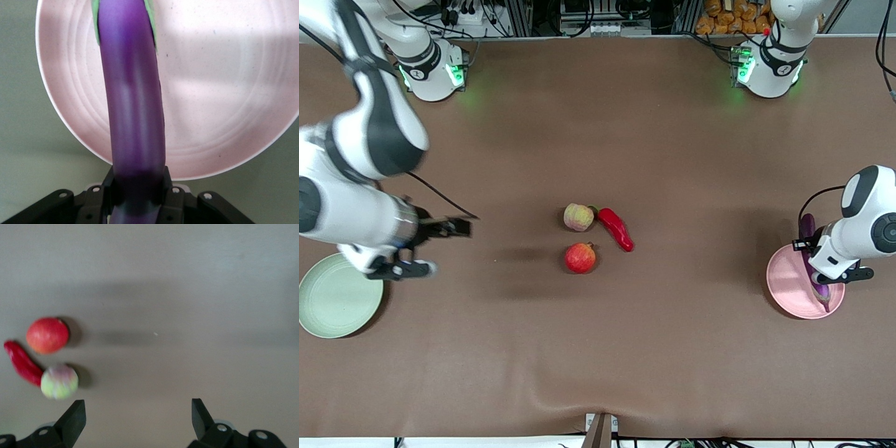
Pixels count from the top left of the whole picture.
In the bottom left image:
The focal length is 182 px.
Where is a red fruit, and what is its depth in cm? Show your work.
Location: (47, 335)
Edges: (33, 349), (62, 320)
Apparent span = sqrt((62 - 33)**2 + (349 - 320)**2) = 41 px
Physical span ~ 8.2 cm
Depth = focal length * physical span / apparent span = 182 * 8.2 / 41 = 36.4 cm
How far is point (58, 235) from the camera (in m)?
0.350
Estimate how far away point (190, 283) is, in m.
0.343
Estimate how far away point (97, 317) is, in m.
0.393
